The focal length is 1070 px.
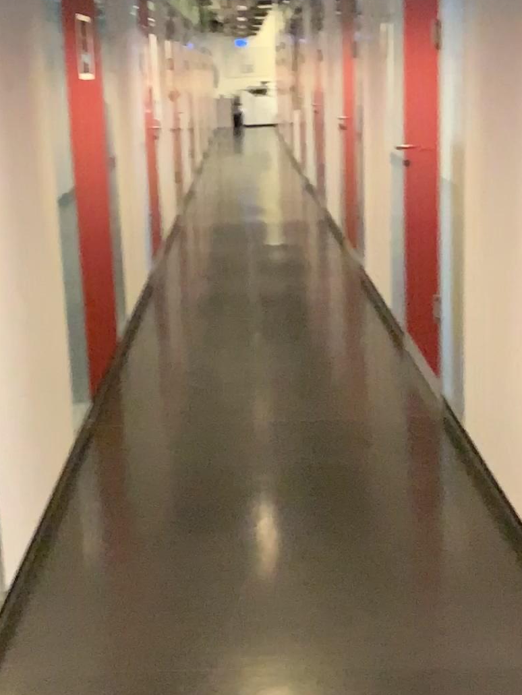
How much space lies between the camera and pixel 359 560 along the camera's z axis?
10.7ft

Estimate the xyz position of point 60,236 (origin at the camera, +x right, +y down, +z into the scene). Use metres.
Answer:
(-0.80, -0.44, 4.23)

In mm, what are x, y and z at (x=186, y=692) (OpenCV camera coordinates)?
(-178, 820, 2602)

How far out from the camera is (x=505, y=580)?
312cm

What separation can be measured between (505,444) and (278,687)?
1.17 metres

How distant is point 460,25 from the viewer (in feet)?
11.3

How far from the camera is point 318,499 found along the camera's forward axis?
3.72 m

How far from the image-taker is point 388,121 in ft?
16.3

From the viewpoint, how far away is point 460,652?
2.76 metres

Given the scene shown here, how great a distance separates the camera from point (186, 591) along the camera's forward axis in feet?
10.2

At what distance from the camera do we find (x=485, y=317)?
3.47 metres

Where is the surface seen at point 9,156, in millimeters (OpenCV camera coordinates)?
(-811, -617, 3404)

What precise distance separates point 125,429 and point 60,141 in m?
1.22

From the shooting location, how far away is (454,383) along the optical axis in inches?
151
